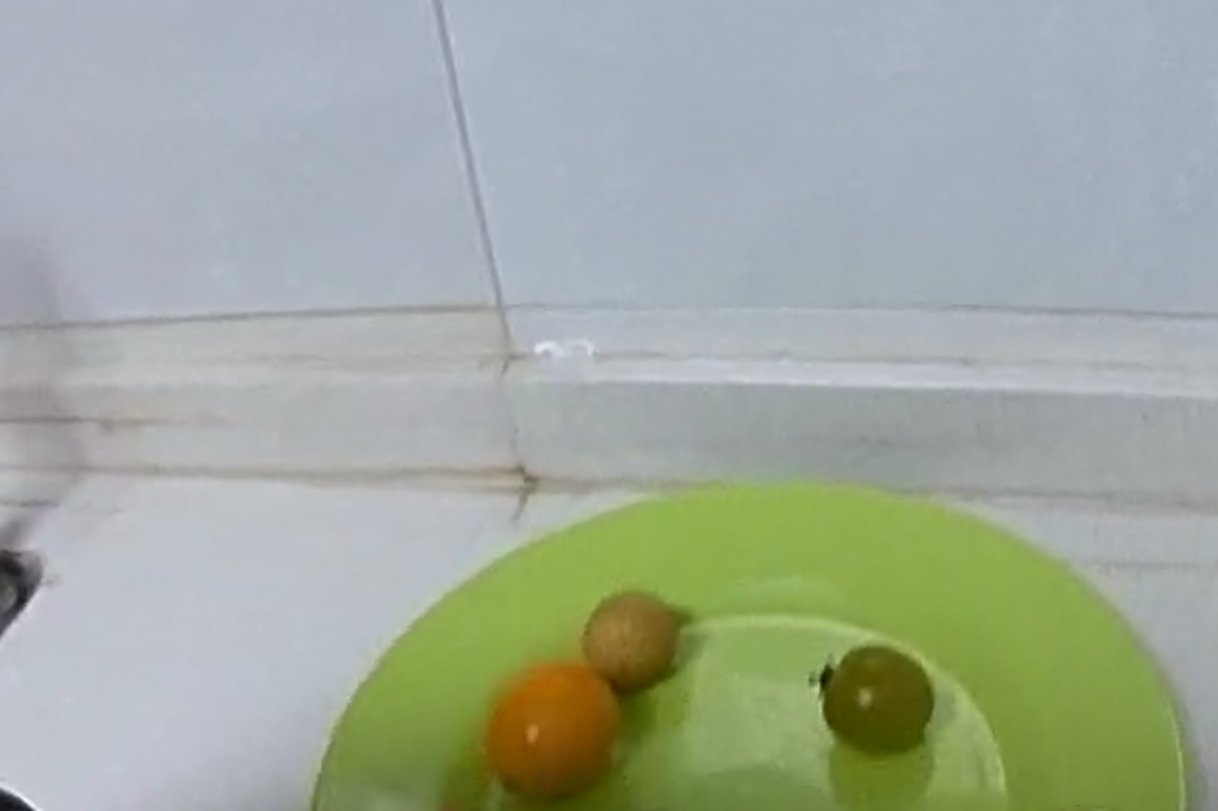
Does the small orange fruit near 551,730 have a width smaller than 2.6 in?
Yep
With the green fruit near 877,693 as the reference, is the small orange fruit near 551,730 to its left or right in the image?
Left
